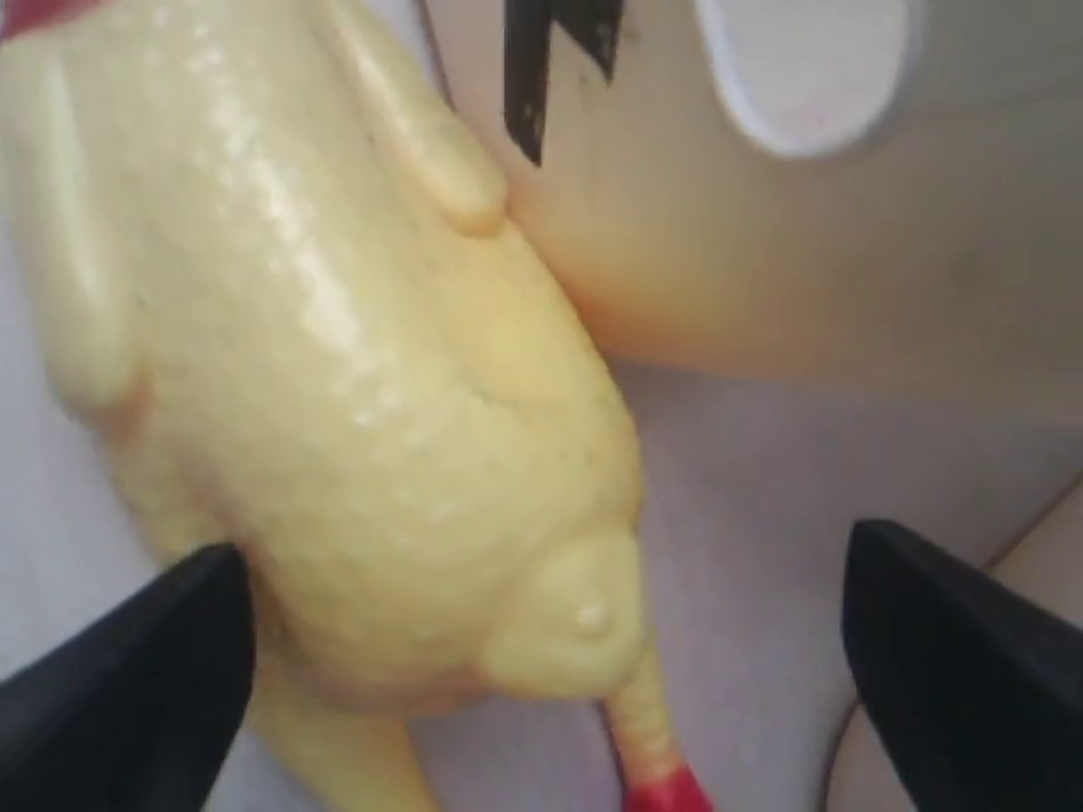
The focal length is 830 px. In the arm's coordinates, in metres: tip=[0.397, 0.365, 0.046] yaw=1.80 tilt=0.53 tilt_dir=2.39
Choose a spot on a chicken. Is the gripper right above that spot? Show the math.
Chicken: at (325, 362)
Spot straight below the gripper: (550, 604)
Error right in the image ≈ -0.032 m
Error up in the image ≈ 0.035 m
Image right, in the arm's axes = (cos(yaw), sin(yaw)) = (cos(1.80), sin(1.80)) = (-0.227, 0.974)
Image up, in the arm's axes = (-sin(yaw), cos(yaw)) = (-0.974, -0.227)
Move = error right * image right + error up * image up = -0.032 * (-0.227, 0.974) + 0.035 * (-0.974, -0.227) = (-0.027, -0.039) m
Target = tip + move = (0.397, 0.365) + (-0.027, -0.039) = (0.370, 0.326) m
Distance to move = sqrt((-0.027)^2 + (-0.039)^2) = 0.047 m
Lined up (within 0.02 m)? 0.047 >= 0.02, so no
